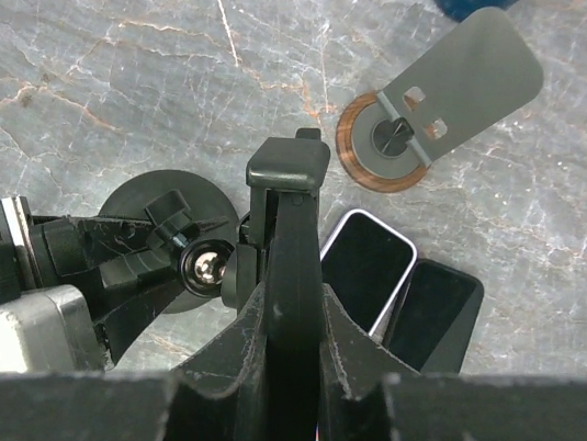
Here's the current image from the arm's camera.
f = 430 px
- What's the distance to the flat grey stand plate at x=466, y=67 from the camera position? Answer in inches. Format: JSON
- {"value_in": 11.3}
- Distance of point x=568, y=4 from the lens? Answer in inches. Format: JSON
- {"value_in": 17.0}
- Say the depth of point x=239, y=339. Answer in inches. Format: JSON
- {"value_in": 3.7}
